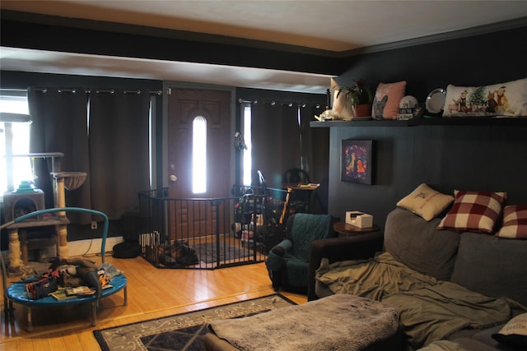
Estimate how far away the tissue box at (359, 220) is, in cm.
421.1
